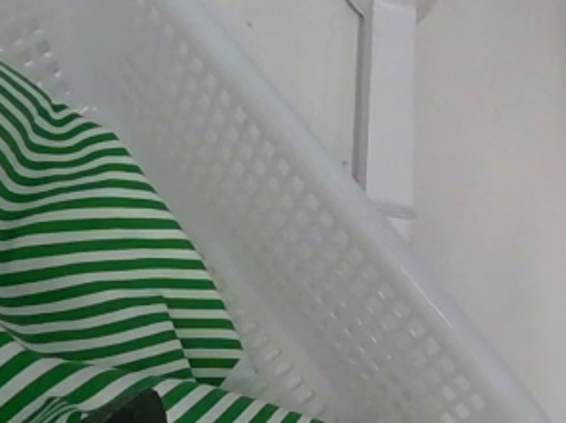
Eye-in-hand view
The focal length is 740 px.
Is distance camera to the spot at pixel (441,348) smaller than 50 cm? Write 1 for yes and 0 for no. 1
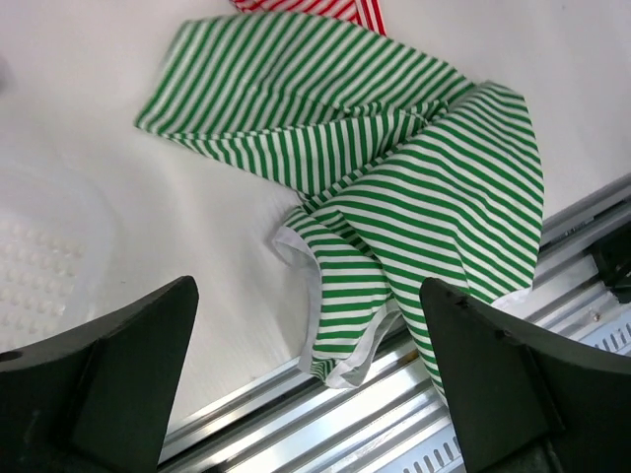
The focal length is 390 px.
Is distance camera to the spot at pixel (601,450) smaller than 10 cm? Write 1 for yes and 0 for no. 1
